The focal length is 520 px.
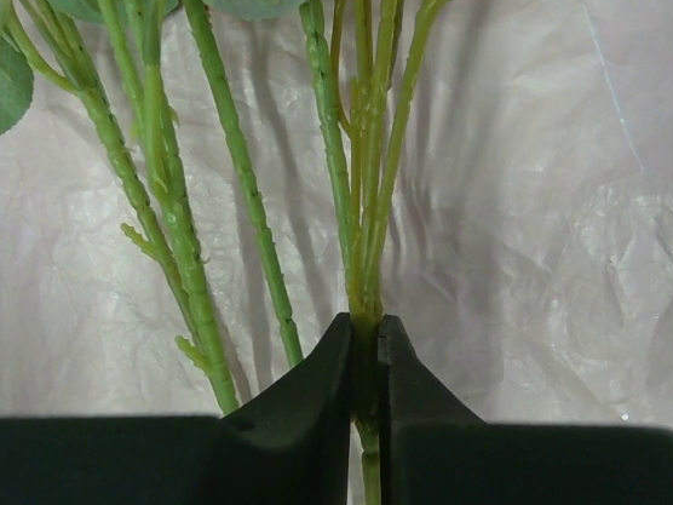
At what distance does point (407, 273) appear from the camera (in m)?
0.150

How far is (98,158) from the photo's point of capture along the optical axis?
16.9 centimetres

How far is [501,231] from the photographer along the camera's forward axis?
0.458ft

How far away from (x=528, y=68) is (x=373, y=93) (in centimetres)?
4.1

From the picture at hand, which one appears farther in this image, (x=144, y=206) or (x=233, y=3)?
(x=144, y=206)

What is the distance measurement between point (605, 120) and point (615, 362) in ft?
0.215

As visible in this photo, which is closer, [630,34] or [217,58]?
[630,34]

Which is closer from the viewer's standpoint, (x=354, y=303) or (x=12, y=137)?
(x=354, y=303)

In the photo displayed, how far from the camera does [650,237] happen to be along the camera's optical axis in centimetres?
12.7

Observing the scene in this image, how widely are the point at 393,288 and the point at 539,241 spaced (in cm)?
4.3

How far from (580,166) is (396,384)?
8.1cm

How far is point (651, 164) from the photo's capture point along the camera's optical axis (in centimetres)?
12.5

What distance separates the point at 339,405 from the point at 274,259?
0.258ft

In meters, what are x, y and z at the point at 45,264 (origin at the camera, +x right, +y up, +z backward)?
(-0.095, -0.004, -0.180)

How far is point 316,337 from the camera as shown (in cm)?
16.0

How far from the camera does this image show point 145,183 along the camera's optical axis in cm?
16.5

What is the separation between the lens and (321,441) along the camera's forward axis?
6.2 centimetres

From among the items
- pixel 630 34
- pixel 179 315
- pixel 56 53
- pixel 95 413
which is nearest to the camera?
pixel 630 34

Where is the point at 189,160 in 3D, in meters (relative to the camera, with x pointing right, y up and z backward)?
(-0.043, 0.027, -0.162)

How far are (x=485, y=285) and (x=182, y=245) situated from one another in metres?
0.083

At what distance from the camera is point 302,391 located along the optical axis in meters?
0.089

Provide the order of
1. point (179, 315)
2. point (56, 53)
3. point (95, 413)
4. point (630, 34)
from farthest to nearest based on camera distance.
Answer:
1. point (95, 413)
2. point (179, 315)
3. point (56, 53)
4. point (630, 34)

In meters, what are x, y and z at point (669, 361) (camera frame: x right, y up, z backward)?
(0.090, -0.029, -0.130)
